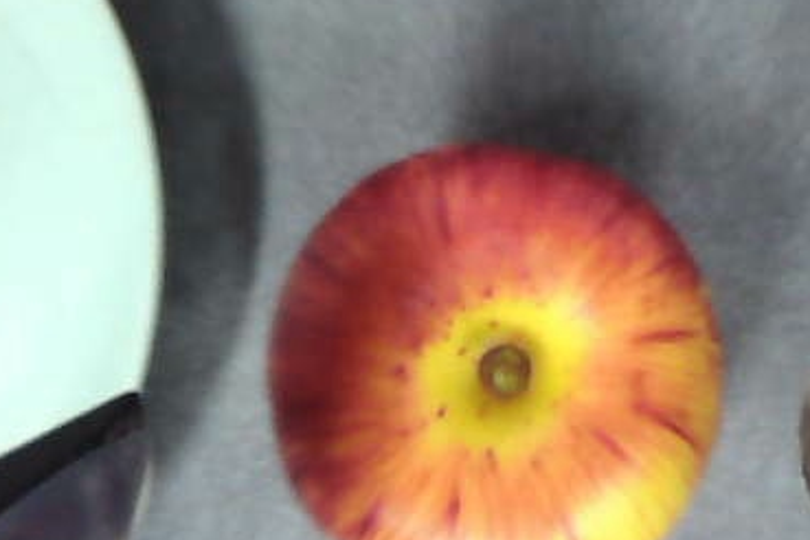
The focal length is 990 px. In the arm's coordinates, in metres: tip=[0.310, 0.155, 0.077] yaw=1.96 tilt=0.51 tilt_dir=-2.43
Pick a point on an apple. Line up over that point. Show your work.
Apple: pixel (497, 358)
Going straight down, the gripper lands at: (485, 419)
Offset right in the image ~ 0.001 m
Offset up in the image ~ 0.008 m
Image right, in the arm's axes = (cos(yaw), sin(yaw)) = (cos(1.96), sin(1.96)) = (-0.379, 0.925)
Image up, in the arm's axes = (-sin(yaw), cos(yaw)) = (-0.925, -0.379)
Move = offset right * image right + offset up * image up = 0.001 * (-0.379, 0.925) + 0.008 * (-0.925, -0.379) = (-0.008, -0.002) m
Goal = tip + move = (0.310, 0.155) + (-0.008, -0.002) = (0.302, 0.153) m
Distance to move = sqrt((-0.008)**2 + (-0.002)**2) = 0.008 m
Already lined up (within 0.02 m)? 0.008 < 0.02, so yes
